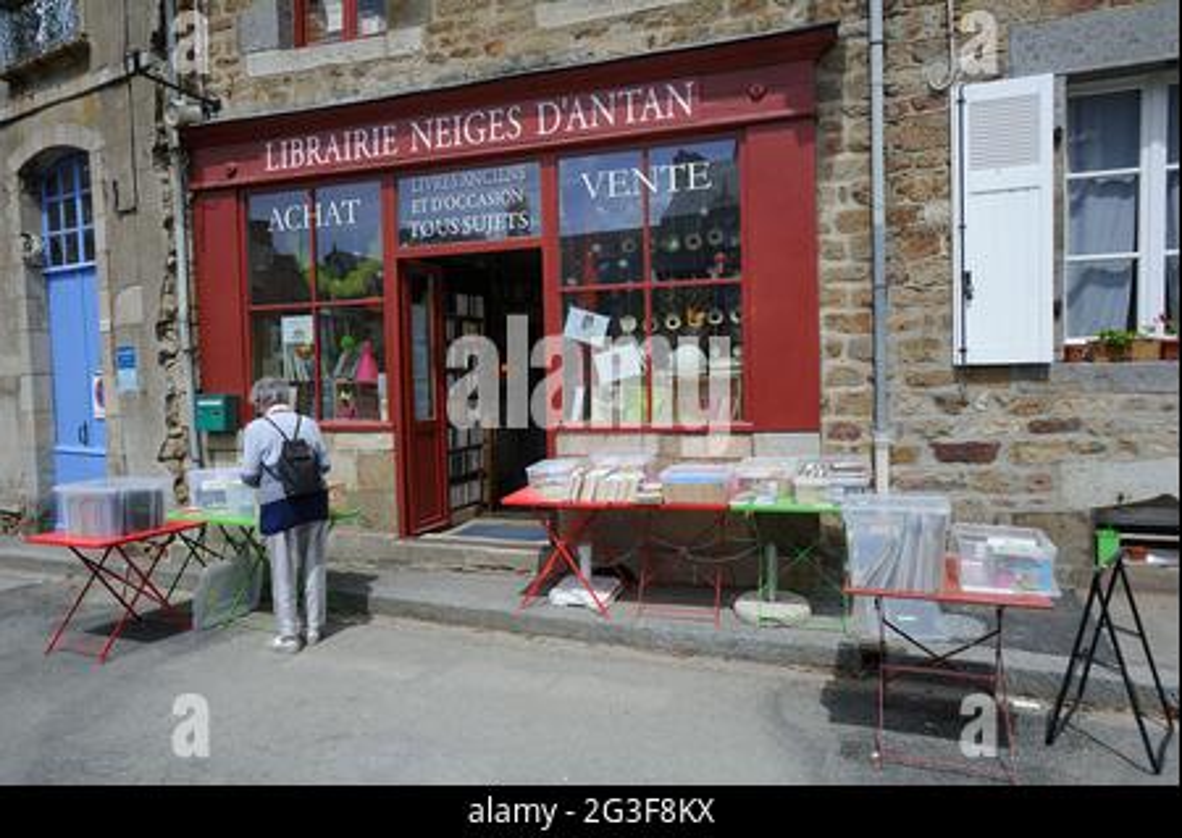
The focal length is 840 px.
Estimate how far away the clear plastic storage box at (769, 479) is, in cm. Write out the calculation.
Edge pixels: (736, 476), (795, 476)
Actual size ≈ 33.2 cm
Apparent size = 795 − 736 = 59 px
Depth = focal length × actual size / apparent size = 840 × 33.2 / 59 = 472.7 cm
